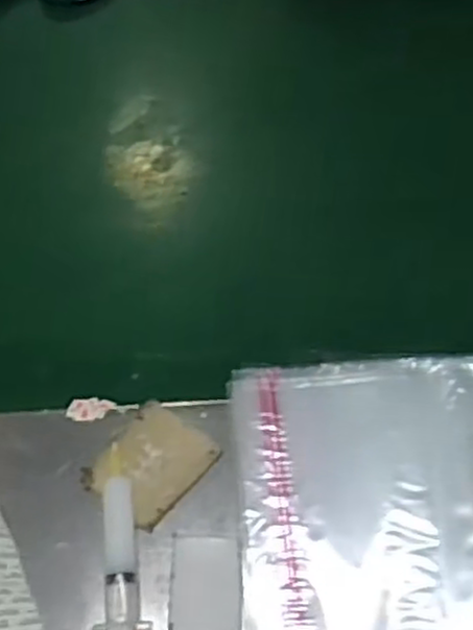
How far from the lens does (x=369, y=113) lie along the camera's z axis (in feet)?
2.78

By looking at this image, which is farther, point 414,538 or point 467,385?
point 467,385

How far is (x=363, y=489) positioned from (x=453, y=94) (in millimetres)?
528

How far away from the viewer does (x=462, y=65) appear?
2.646 ft

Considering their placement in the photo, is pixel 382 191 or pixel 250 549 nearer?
pixel 250 549

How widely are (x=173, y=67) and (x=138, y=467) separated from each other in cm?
54.8

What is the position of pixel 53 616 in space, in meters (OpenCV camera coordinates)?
(-0.096, 0.158, 0.399)

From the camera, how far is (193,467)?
0.45m

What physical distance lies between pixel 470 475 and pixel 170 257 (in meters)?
0.56

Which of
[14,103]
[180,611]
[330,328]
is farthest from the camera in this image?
[330,328]

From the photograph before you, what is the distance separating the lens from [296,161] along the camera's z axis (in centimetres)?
88.8

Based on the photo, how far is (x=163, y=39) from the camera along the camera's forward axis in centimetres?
84.0

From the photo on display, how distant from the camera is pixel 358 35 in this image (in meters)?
0.83

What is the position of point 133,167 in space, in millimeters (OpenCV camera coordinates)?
(-119, -171, 880)

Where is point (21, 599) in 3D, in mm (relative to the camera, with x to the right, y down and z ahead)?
(-112, 148, 397)

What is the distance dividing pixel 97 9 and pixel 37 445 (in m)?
0.53

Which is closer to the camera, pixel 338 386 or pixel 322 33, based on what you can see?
pixel 338 386

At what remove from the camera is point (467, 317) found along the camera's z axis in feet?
2.66

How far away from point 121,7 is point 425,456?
0.59m

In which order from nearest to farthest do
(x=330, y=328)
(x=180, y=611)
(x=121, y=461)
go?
(x=180, y=611), (x=121, y=461), (x=330, y=328)

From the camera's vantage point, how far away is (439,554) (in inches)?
16.39

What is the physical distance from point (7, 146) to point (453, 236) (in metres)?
0.49

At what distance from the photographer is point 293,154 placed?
0.89m
